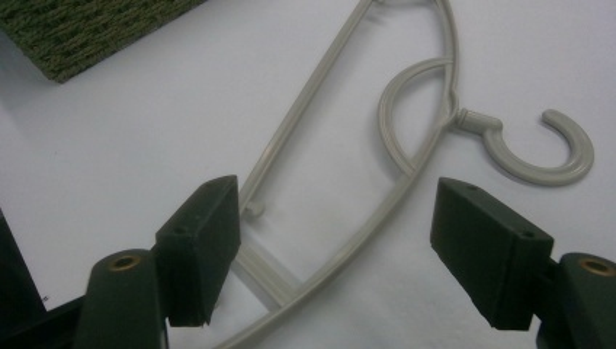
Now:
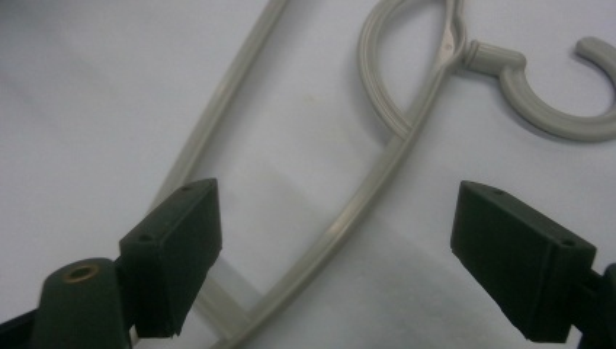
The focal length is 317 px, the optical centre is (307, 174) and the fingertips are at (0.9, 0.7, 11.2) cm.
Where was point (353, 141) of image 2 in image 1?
[372, 177]
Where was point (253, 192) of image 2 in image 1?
[298, 211]
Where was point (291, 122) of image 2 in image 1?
[326, 162]
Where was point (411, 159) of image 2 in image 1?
[415, 192]
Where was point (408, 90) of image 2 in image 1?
[415, 142]
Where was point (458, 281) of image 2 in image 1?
[448, 294]
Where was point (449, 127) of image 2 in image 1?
[444, 170]
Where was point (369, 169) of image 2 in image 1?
[384, 198]
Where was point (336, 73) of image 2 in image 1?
[360, 127]
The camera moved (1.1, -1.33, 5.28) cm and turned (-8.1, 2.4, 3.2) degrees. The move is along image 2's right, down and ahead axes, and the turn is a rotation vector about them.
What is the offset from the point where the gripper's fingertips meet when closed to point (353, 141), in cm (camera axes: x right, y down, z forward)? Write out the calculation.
In image 1: (372, 177)
Lens distortion: small
With the camera's turn undone = (372, 177) rotated by (8.1, -2.4, -3.2) degrees = (358, 129)
Disparity in y = 129 - 141 = -12 px
Pixels from centre = 129 - 174 = -45 px
Depth = (focal length * move down - pixels from centre * move ahead) / disparity = (317 * (-1.33) - (-45) * 5.28) / (-12) = (-421.61 - (-237.6)) / (-12) = -184.01 / (-12) = 15.3 cm
Right of the camera = (x - centre x) * depth / focal length = (353 - 307) * 15.3 / 317 = 2.2 cm
Down from the camera = (y - centre y) * depth / focal length = (141 - 174) * 15.3 / 317 = -1.6 cm
Offset = (right, down, depth) - fingertips = (2.2, -1.6, 15.3) - (0.9, 0.7, 11.2) = (1.3, -2.3, 4.1) cm
If I closed now, would that point be between the fingertips? no
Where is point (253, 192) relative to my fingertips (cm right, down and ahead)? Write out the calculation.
In image 1: (298, 211)
Lens distortion: small
With the camera's turn undone = (298, 211) rotated by (8.1, -2.4, -3.2) degrees = (286, 167)
Disparity in x = 286 - 253 = 33 px
Pixels from centre = 286 - 307 = -21 px
Depth = (focal length * move right - pixels from centre * move ahead) / disparity = (317 * 1.1 - (-21) * 5.28) / 33 = (348.7 - (-110.88)) / 33 = 459.58 / 33 = 13.9 cm
Right of the camera = (x - centre x) * depth / focal length = (253 - 307) * 13.9 / 317 = -2.4 cm
Down from the camera = (y - centre y) * depth / focal length = (192 - 174) * 13.9 / 317 = 0.8 cm
Offset = (right, down, depth) - fingertips = (-2.4, 0.8, 13.9) - (0.9, 0.7, 11.2) = (-3.3, 0.1, 2.7) cm
If I closed now, would that point be between the fingertips? no
